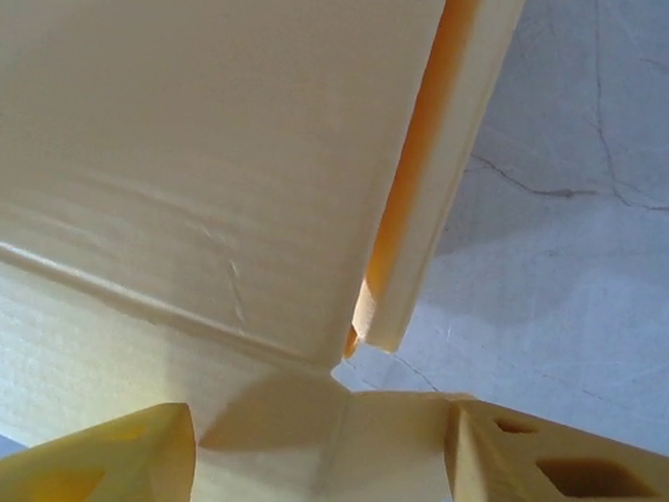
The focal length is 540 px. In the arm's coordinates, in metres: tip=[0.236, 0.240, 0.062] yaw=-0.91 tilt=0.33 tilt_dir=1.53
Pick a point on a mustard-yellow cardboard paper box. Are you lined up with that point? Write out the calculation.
Mustard-yellow cardboard paper box: pixel (160, 108)
Where the gripper would land: (318, 432)
Offset right in the image ≈ -0.027 m
Offset up in the image ≈ 0.055 m
Image right, in the arm's axes = (cos(yaw), sin(yaw)) = (cos(-0.91), sin(-0.91)) = (0.614, -0.790)
Image up, in the arm's axes = (-sin(yaw), cos(yaw)) = (0.790, 0.614)
Move = offset right · image right + offset up · image up = -0.027 · (0.614, -0.790) + 0.055 · (0.790, 0.614) = (0.027, 0.055) m
Goal = tip + move = (0.236, 0.240) + (0.027, 0.055) = (0.263, 0.295) m
Distance to move = √(0.027² + 0.055²) = 0.061 m
Lined up (within 0.02 m)? 0.061 ≥ 0.02, so no
